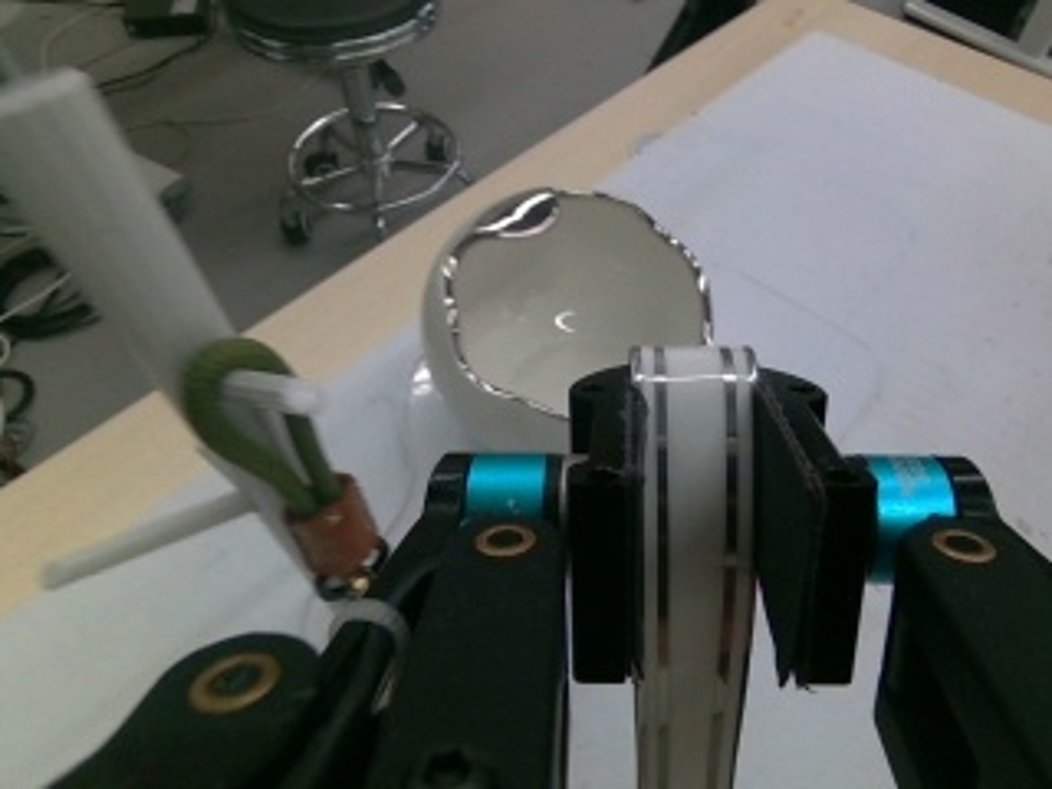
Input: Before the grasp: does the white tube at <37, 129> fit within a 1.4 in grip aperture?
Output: yes
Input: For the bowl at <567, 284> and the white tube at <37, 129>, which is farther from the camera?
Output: bowl
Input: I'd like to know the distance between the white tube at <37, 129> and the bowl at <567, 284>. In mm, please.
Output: 273
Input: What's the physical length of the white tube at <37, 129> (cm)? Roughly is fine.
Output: 6
